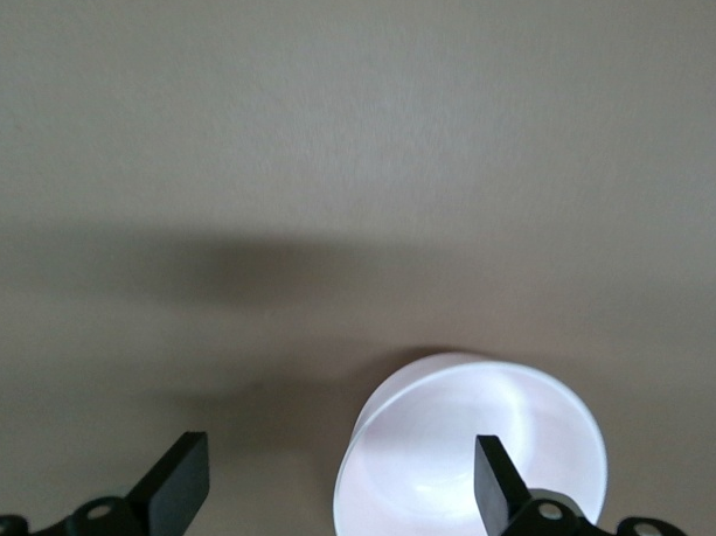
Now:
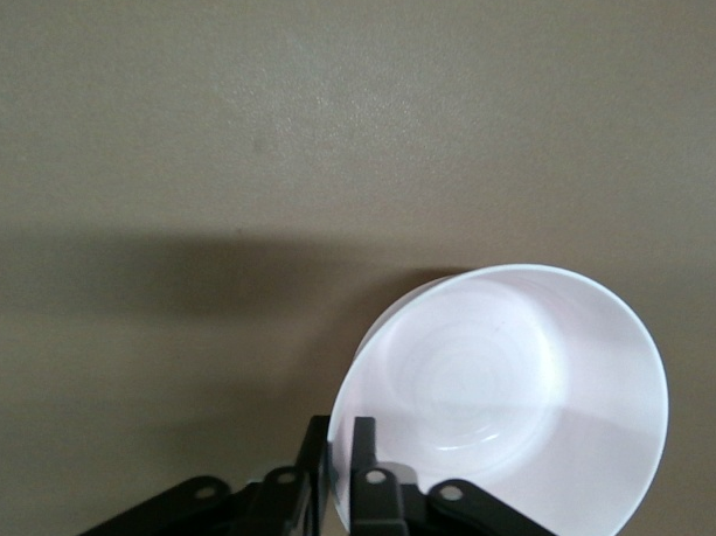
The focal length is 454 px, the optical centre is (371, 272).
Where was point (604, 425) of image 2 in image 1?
[553, 479]
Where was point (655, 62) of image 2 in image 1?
[608, 190]
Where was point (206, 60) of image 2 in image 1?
[253, 186]
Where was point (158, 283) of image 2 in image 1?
[206, 350]
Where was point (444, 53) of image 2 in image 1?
[437, 182]
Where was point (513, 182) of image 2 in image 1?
[489, 281]
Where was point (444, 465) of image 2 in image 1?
[424, 501]
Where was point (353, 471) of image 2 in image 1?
on the gripper
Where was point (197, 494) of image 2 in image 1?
on the gripper
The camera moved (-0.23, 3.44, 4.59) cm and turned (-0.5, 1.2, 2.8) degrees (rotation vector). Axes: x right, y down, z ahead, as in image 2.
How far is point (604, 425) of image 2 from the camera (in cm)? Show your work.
Match in image 1: (553, 479)
Lens distortion: small
With the camera's turn undone = (553, 479) rotated by (0.5, -1.2, -2.8) degrees = (551, 464)
Disparity in x = 551 − 604 = -53 px
Pixels from centre = 551 − 371 = 180 px
Depth = (focal length × move right − pixels from centre × move ahead) / disparity = (454 × (-0.23) − 180 × 4.59) / (-53) = (-104.42 − 826.2) / (-53) = -930.62 / (-53) = 17.6 cm
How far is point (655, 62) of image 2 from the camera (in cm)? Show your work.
Match in image 1: (608, 190)
Lens distortion: small
With the camera's turn undone = (608, 190) rotated by (0.5, -1.2, -2.8) degrees = (592, 176)
Disparity in y = 176 − 62 = 114 px
Pixels from centre = 176 − 272 = -96 px
Depth = (focal length × move down − pixels from centre × move ahead) / disparity = (454 × 3.44 − (-96) × 4.59) / 114 = (1561.76 − (-440.64)) / 114 = 2002.4 / 114 = 17.6 cm
